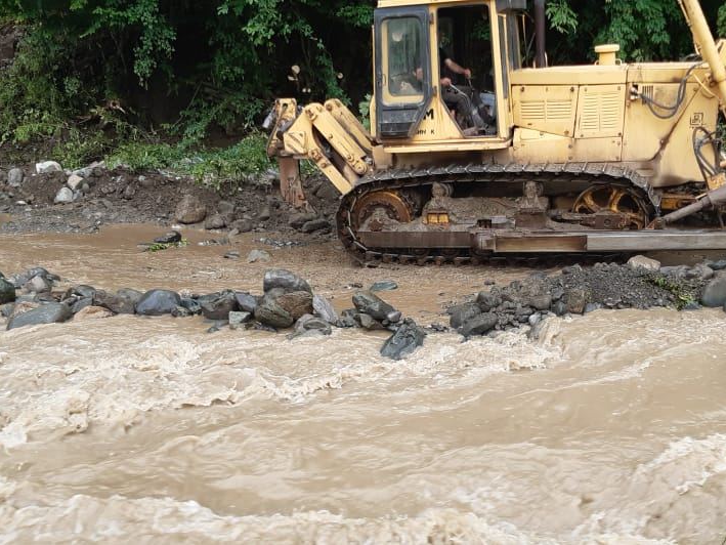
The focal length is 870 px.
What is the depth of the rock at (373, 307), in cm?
658.6
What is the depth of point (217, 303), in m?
6.812
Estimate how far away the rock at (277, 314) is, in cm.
659.8
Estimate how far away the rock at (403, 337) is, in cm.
611.9
